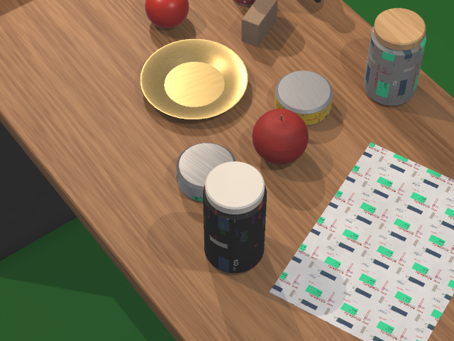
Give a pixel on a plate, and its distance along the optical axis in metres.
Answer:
[194,79], 1.718 metres

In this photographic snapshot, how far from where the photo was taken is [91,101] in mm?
1695

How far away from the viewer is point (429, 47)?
303.4 cm

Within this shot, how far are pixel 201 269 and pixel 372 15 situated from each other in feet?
5.718

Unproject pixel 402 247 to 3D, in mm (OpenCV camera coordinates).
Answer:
(239, 105, 1537)

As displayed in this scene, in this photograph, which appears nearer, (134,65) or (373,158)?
(373,158)

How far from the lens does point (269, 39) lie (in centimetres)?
177.4

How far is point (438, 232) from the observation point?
1.552 metres

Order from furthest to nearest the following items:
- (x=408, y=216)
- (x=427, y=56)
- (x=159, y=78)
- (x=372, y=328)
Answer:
(x=427, y=56)
(x=159, y=78)
(x=408, y=216)
(x=372, y=328)

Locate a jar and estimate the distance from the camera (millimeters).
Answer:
(234,217), 1406 millimeters

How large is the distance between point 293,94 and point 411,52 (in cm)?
18.2

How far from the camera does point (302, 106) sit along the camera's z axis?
5.393 ft

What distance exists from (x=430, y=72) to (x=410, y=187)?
143.8cm

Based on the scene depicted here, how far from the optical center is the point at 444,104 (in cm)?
169.2

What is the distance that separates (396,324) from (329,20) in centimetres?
55.3

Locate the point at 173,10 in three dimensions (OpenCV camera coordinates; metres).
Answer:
(-0.083, -0.247, 1.742)

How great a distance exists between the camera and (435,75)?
2.973 meters

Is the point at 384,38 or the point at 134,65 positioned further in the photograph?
the point at 134,65

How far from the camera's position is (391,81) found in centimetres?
164.1
